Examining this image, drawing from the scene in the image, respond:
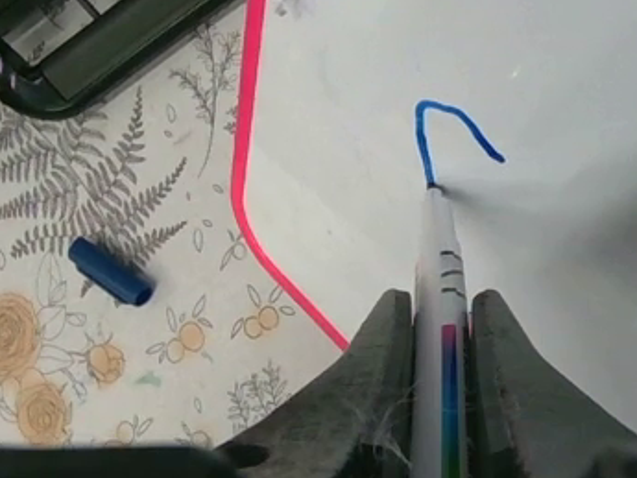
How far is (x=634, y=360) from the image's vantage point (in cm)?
17.5

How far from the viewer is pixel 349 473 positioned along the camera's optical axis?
0.225ft

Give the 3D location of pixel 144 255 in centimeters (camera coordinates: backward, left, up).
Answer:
(-36.6, 7.4, -0.7)

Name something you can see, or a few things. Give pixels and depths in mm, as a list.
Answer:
- marker (440, 294): 141 mm

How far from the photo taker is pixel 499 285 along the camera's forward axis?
0.200 metres

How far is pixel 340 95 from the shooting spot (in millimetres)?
212

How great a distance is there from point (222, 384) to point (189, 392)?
16mm

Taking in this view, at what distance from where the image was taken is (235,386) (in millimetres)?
340

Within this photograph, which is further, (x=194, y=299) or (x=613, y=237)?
(x=194, y=299)

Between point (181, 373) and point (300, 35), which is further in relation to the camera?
point (181, 373)

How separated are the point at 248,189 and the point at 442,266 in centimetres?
14.7

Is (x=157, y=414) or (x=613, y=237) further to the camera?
(x=157, y=414)

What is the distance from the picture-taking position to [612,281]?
0.167 metres

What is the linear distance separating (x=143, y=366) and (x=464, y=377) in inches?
10.32

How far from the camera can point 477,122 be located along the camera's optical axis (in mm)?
175

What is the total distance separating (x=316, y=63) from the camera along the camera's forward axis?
0.213 metres

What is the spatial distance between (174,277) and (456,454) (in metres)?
0.269

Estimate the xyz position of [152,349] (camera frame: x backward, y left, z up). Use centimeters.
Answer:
(-35.9, 6.9, -4.7)
